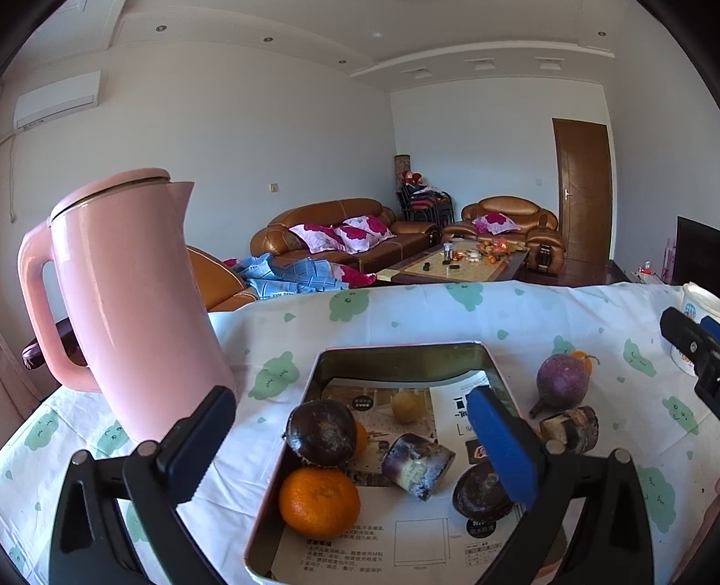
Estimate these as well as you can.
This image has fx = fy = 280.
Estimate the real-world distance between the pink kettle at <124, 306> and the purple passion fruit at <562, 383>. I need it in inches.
13.4 in
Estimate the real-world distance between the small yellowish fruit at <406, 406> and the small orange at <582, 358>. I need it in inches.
6.5 in
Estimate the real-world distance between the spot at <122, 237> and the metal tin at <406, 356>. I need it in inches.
9.9 in
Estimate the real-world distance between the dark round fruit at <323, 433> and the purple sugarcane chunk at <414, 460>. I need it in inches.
2.2 in
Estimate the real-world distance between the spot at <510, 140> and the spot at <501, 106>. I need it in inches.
22.5 in
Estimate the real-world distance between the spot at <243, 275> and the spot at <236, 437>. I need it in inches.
46.7 in
